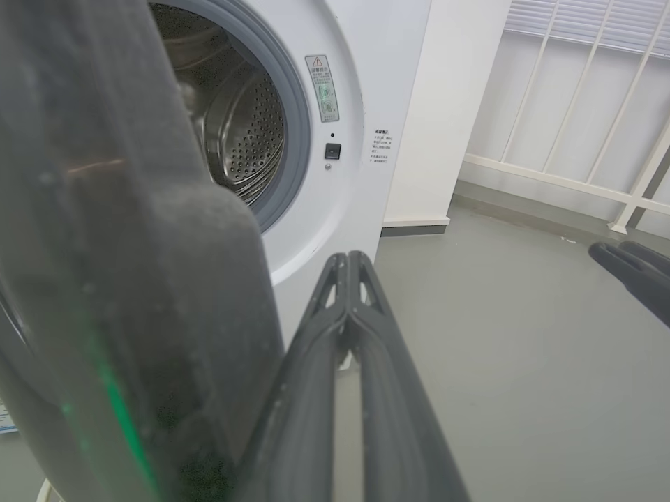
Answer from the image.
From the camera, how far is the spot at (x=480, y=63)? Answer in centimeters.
107.6 centimeters
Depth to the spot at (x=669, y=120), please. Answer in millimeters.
1347 millimeters
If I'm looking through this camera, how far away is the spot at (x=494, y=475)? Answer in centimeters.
59.8 centimeters
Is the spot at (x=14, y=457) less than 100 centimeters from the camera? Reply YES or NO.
YES
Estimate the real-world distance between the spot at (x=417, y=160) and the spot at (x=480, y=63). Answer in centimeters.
36.7 centimeters
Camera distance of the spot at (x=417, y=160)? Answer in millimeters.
1200 millimeters
